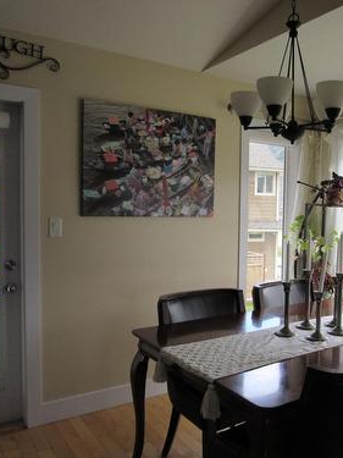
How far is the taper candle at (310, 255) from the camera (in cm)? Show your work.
Opposite edges: (311, 238), (308, 270)
Real size ≈ 14.8 cm
Size in the image = √((311 − 308)² + (270 − 238)²) = 32 px
Focal length ≈ 430 px
Distance = focal length × real size ÷ size in the image = 430 × 14.8 ÷ 32 = 198.9 cm
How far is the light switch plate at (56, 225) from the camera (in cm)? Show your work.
Opposite edges: (55, 216), (55, 237)
Real size ≈ 12.4 cm
Size in the image = 237 − 216 = 21 px
Distance = focal length × real size ÷ size in the image = 430 × 12.4 ÷ 21 = 253.9 cm
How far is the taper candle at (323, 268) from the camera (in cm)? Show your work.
Opposite edges: (325, 250), (320, 292)
Real size ≈ 18.8 cm
Size in the image = √((325 − 320)² + (292 − 250)²) = 42 px
Distance = focal length × real size ÷ size in the image = 430 × 18.8 ÷ 42 = 192.5 cm
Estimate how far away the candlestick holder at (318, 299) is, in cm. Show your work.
Opposite edges: (322, 291), (313, 341)
Real size ≈ 22.9 cm
Size in the image = √((322 − 313)² + (341 − 291)²) = 51 px
Distance = focal length × real size ÷ size in the image = 430 × 22.9 ÷ 51 = 193.1 cm
